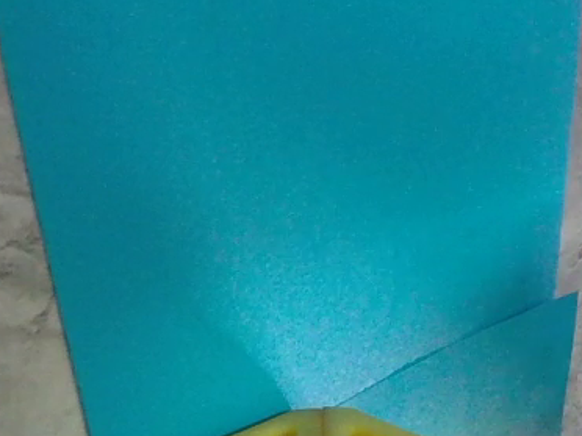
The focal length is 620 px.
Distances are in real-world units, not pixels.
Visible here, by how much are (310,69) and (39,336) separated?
0.145ft

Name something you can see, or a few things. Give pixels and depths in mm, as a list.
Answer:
- sheet (288, 103): 76 mm

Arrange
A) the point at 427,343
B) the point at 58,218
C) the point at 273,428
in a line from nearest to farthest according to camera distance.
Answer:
the point at 58,218, the point at 273,428, the point at 427,343

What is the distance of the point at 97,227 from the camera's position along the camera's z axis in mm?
64

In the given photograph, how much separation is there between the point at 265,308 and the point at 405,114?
0.036m

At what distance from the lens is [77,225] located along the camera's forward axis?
6.3 cm

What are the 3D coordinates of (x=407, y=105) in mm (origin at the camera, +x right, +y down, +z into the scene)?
(17, -17, 91)

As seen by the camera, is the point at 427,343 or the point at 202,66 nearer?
the point at 202,66

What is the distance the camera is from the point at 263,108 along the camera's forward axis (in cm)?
7.4

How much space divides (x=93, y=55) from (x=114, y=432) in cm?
4.2

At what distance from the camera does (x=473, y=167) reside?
4.17 inches

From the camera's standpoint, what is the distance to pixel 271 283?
0.267 feet

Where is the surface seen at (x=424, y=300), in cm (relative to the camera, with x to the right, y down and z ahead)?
(2.3, 1.4, 10.5)

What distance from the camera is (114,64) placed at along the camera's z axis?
6.2 cm

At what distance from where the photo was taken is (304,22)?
0.075 meters

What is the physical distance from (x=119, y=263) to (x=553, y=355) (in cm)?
11.6

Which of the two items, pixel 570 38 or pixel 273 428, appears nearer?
pixel 273 428

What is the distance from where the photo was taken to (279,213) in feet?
0.261
